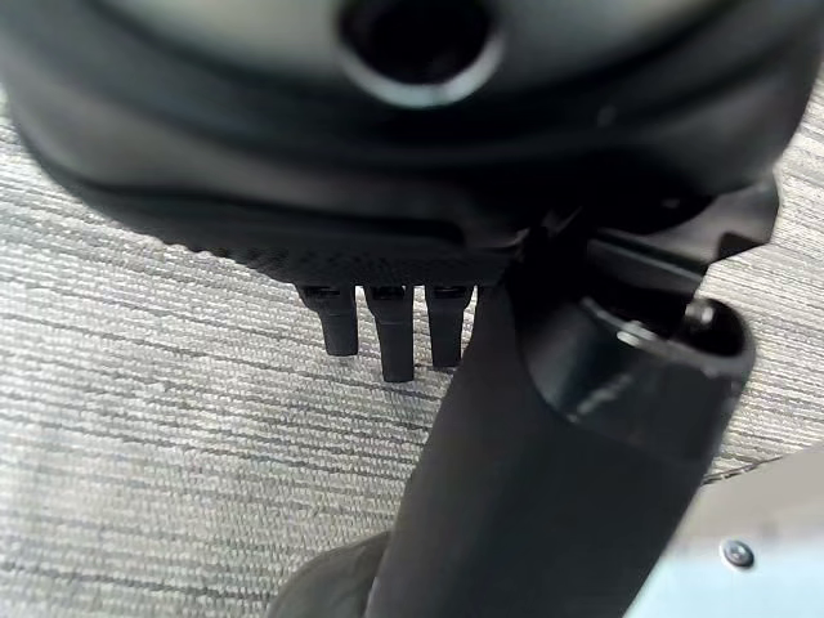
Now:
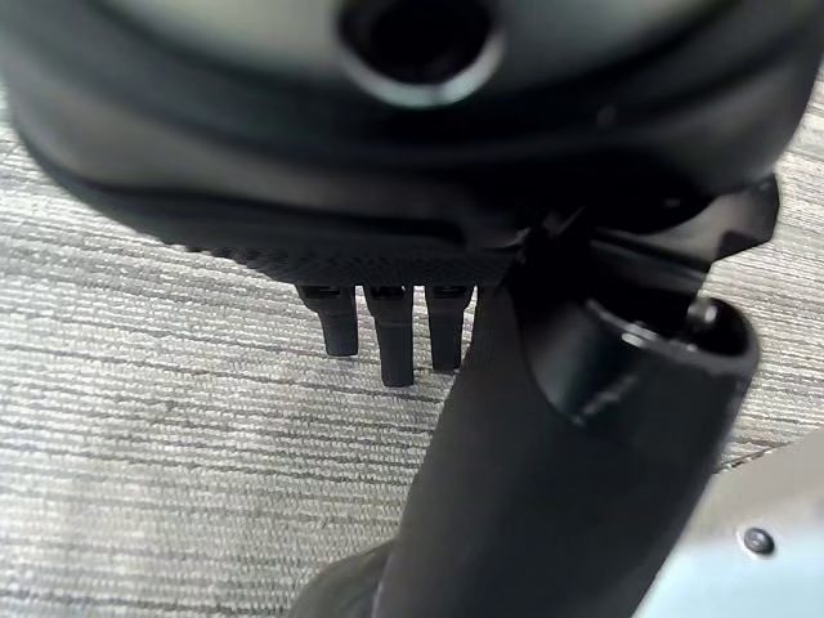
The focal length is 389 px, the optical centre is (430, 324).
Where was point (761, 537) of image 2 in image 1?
[742, 551]
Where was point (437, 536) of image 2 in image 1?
[435, 531]
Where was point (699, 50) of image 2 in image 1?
on the gripper
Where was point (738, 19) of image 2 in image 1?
on the gripper
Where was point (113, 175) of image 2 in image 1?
on the gripper
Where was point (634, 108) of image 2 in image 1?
on the gripper
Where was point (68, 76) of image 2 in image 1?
on the gripper
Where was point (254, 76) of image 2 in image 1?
on the gripper
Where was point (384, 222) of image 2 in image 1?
on the gripper
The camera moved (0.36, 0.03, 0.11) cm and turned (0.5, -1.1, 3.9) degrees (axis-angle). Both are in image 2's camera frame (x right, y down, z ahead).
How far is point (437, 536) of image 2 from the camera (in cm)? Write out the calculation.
Match in image 1: (435, 531)
Lens distortion: small
With the camera's turn undone = (435, 531) rotated by (-0.5, 1.1, -3.9) degrees = (457, 534)
Shift in x = 457 − 437 = 20 px
Pixels from centre = 457 − 430 = 27 px
Depth = (focal length × move right − pixels from centre × move ahead) ÷ shift = (389 × 0.36 − 27 × 0.11) ÷ 20 = (140.04 − 2.97) ÷ 20 = 137.07 ÷ 20 = 6.9 cm
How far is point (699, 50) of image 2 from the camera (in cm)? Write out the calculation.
Match in image 1: it moves with the camera, so can't triangulate
Depth by eye ≈ 4.3 cm
